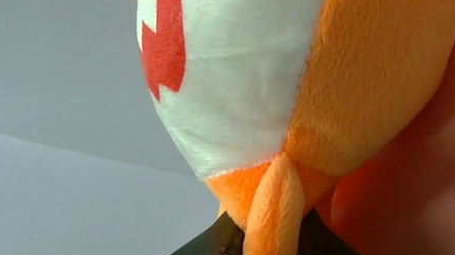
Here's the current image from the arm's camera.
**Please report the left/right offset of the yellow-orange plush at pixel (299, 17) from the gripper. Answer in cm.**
About 0.8 cm to the right.

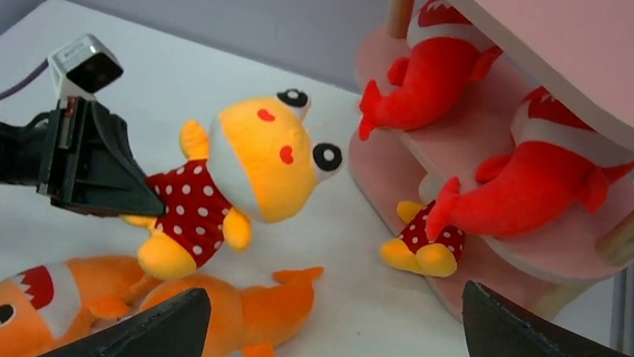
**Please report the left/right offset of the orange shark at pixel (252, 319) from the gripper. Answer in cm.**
About 10.0 cm to the left.

